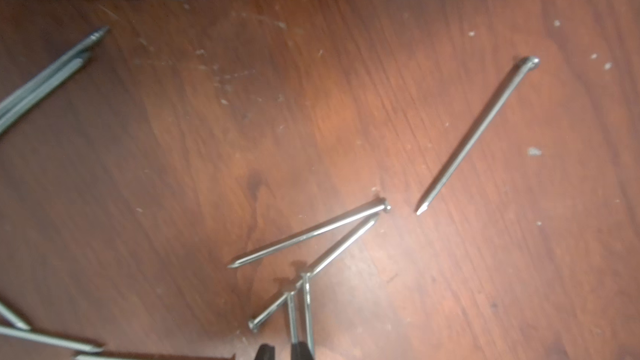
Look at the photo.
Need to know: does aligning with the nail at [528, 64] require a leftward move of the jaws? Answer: no
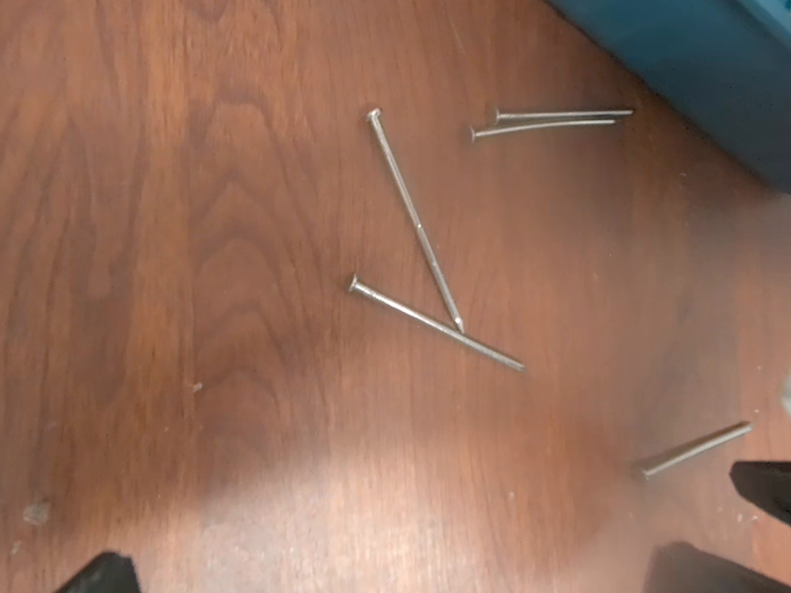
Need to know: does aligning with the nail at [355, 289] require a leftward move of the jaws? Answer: yes
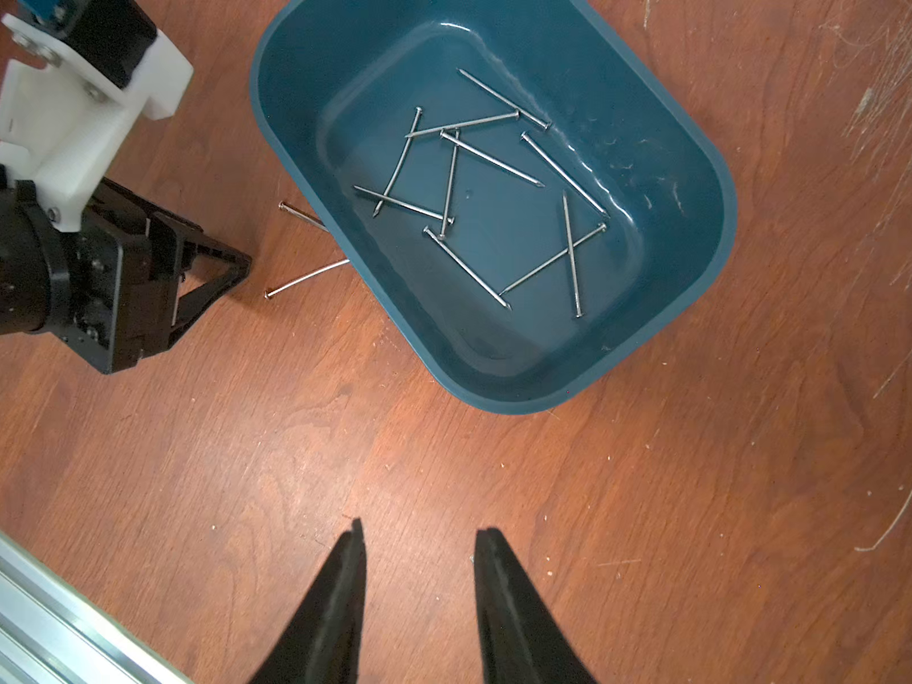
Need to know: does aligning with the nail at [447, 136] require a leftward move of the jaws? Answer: no
